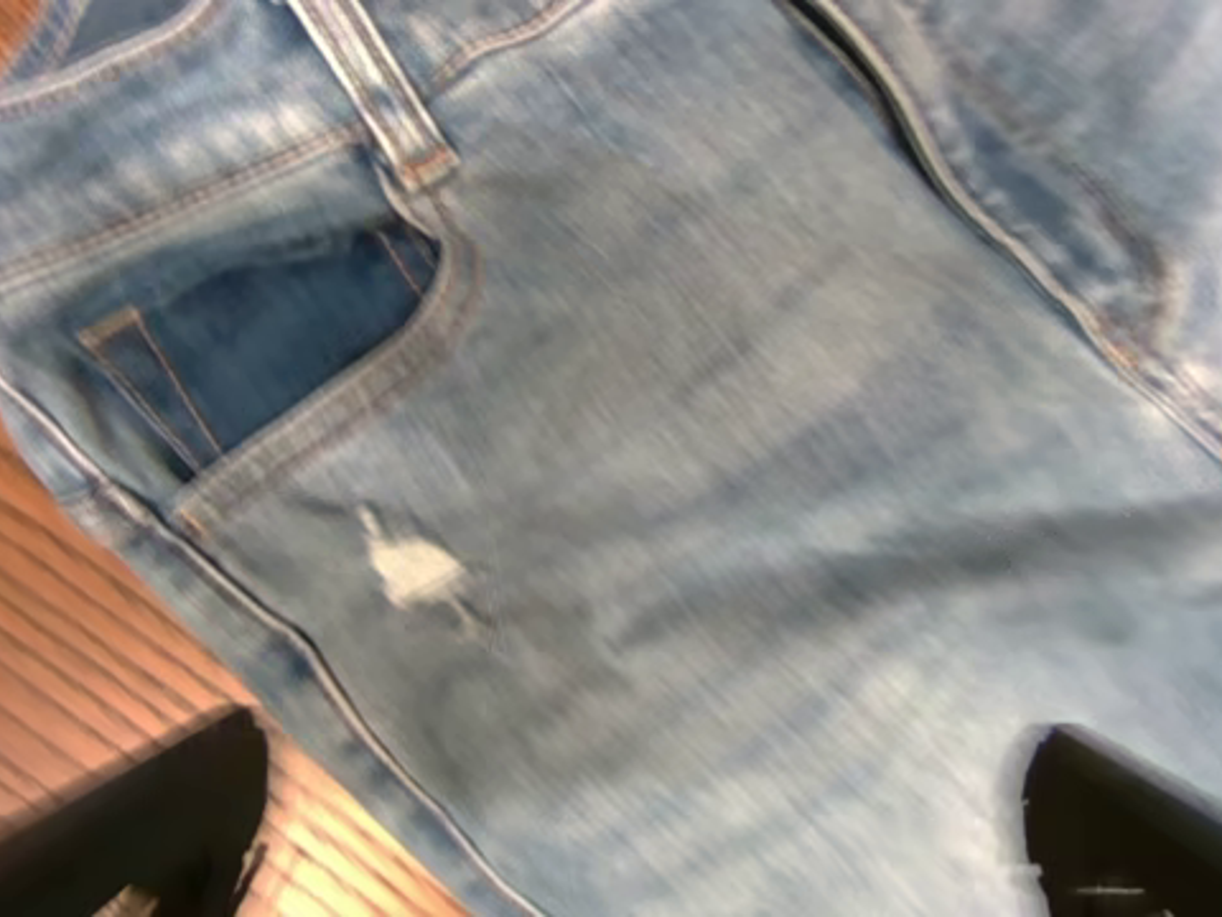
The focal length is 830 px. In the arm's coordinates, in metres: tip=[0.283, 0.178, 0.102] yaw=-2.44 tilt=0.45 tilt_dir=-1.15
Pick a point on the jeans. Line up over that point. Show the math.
Jeans: at (737, 398)
Spot straight below the gripper: (588, 585)
Error right in the picture ≈ 0.037 m
Error up in the picture ≈ 0.047 m
Picture right, in the arm's axes = (cos(yaw), sin(yaw)) = (cos(-2.44), sin(-2.44)) = (-0.764, -0.645)
Picture up, in the arm's axes = (-sin(yaw), cos(yaw)) = (0.645, -0.764)
Move = error right · picture right + error up · picture up = 0.037 · (-0.764, -0.645) + 0.047 · (0.645, -0.764) = (0.002, -0.060) m
New position = tip + move = (0.283, 0.178) + (0.002, -0.060) = (0.285, 0.118) m
Distance to move = √(0.002² + (-0.060)²) = 0.060 m
Lined up to begin with (within 0.02 m)? 0.060 ≥ 0.02, so no
